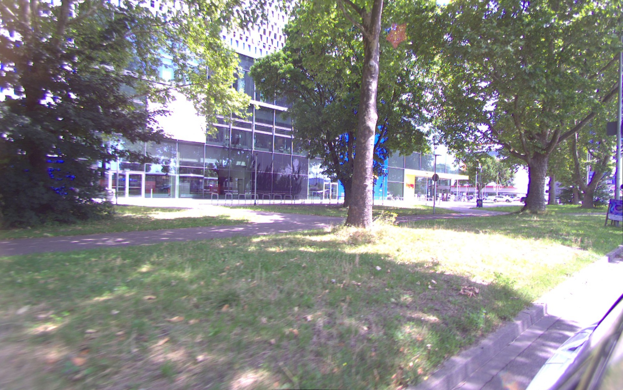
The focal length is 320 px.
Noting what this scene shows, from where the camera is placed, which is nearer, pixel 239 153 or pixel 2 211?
pixel 2 211

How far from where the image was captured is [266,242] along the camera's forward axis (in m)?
7.69

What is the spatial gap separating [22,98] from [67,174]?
11.4ft

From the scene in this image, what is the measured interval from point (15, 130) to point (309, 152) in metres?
22.8

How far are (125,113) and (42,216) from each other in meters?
5.23

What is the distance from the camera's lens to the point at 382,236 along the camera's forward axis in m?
8.20

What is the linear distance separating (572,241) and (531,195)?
14681mm

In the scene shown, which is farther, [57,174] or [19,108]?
[19,108]

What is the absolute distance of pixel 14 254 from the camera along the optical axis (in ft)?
20.6

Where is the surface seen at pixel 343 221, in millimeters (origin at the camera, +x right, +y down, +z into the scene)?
(1036, 824, 9214)

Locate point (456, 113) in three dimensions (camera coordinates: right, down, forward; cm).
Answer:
(717, -358, 1554)

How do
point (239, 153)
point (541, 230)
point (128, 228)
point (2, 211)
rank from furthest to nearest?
point (239, 153)
point (2, 211)
point (128, 228)
point (541, 230)

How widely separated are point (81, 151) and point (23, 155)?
134 inches

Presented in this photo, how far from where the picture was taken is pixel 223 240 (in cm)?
809

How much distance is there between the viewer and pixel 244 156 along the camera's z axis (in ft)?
135

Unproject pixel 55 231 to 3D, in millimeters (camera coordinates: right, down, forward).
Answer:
(-8617, 1337, 11038)

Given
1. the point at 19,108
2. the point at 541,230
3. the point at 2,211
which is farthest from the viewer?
the point at 19,108

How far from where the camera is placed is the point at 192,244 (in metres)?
7.48

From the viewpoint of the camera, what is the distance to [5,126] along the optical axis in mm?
10177

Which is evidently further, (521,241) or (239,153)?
(239,153)

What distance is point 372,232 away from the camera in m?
8.22

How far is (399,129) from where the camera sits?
34717 mm

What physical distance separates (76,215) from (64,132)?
3.55 meters
